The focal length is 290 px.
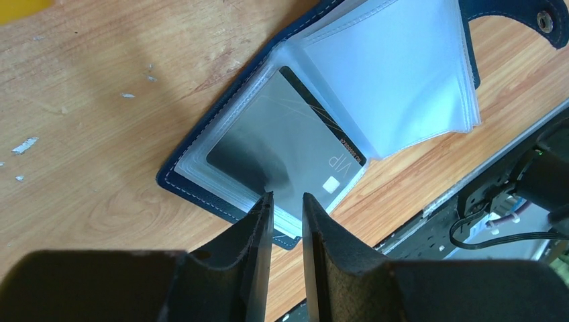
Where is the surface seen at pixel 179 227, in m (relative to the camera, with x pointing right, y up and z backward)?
(-0.057, -0.033, -0.149)

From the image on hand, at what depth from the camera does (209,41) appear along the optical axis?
0.114 m

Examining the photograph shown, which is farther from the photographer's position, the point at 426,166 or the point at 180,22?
the point at 426,166

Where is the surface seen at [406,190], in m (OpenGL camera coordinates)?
(0.099, -0.023, -0.243)

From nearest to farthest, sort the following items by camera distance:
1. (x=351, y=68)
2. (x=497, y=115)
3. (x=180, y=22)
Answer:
(x=180, y=22)
(x=351, y=68)
(x=497, y=115)

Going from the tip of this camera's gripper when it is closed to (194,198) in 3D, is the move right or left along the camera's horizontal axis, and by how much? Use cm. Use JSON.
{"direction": "left", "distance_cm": 4.3}

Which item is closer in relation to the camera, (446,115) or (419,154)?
(446,115)

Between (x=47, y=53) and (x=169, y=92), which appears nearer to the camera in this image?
(x=47, y=53)

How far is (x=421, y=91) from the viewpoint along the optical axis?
138 millimetres

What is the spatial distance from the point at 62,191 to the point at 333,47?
12.5cm

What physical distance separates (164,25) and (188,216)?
0.090 m

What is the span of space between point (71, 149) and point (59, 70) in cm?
2.9

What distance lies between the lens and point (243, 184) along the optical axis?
5.62 inches

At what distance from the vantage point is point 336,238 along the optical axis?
8.8 centimetres

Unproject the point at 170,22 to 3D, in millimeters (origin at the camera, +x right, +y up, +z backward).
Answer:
(-43, 51, -105)

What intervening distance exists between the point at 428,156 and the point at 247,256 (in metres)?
0.205

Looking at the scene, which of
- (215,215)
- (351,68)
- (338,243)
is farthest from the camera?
(215,215)

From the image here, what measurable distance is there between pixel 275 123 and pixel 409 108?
68 mm

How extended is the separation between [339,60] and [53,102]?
11.0 centimetres

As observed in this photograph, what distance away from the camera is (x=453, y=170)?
0.267 meters

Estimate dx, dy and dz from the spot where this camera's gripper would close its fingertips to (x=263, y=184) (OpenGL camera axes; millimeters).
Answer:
(-12, 7, 2)

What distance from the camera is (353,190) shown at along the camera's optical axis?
20.6 centimetres

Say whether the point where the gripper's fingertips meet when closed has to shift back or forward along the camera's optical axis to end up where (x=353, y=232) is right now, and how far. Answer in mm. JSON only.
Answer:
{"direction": "forward", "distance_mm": 85}

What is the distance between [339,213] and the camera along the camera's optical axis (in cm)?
21.2

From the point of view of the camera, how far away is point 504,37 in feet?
0.679

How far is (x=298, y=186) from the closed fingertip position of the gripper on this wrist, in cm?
1.3

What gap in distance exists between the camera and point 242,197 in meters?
0.146
